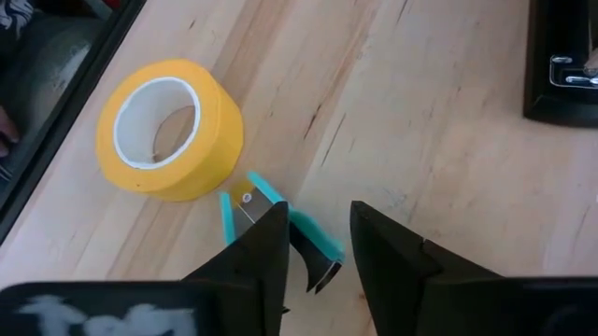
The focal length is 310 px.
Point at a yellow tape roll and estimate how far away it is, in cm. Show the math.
Pixel: (173, 85)
Opposite edges: (103, 111), (241, 147)
Size in pixels = √((241 − 103)² + (147 − 111)²) = 143 px
Real size ≈ 6.6 cm
Depth = focal length × real size / size in pixels = 310 × 6.6 / 143 = 14.3 cm
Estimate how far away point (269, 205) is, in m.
0.128
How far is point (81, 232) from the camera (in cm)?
15.2
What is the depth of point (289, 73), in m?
0.148
